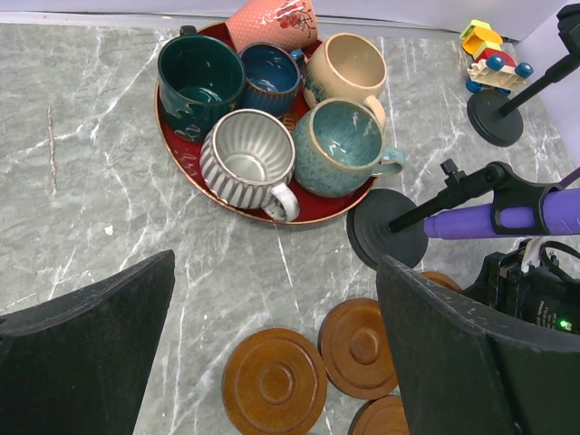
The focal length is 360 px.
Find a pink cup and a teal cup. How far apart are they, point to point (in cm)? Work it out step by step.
Pink cup: at (285, 23), depth: about 42.9 cm
Teal cup: at (202, 72), depth: about 41.2 cm
Gap across the image: about 11.8 cm
Depth gap = 42.9 - 41.2 = 1.7 cm
Straight-line distance = sqrt(gap across the image^2 + depth gap^2) = sqrt(11.8^2 + 1.7^2) = 11.9 cm
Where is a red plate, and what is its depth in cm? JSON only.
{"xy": [317, 208], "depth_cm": 43.9}
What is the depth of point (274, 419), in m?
0.35
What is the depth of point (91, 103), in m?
0.41
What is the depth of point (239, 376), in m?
0.35
